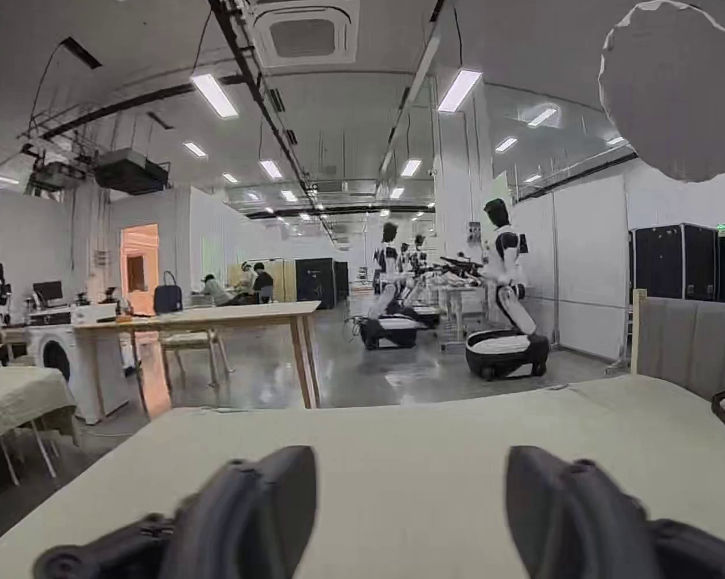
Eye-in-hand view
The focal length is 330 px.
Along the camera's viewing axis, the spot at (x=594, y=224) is 100.4 in out.
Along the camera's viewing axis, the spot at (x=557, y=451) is 26.1 in out.
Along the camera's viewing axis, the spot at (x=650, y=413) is 27.7 in out.
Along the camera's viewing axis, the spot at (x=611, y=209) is 91.2 in out.
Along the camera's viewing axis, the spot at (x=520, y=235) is 97.3 in out.
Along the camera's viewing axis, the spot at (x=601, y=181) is 94.5 in out.
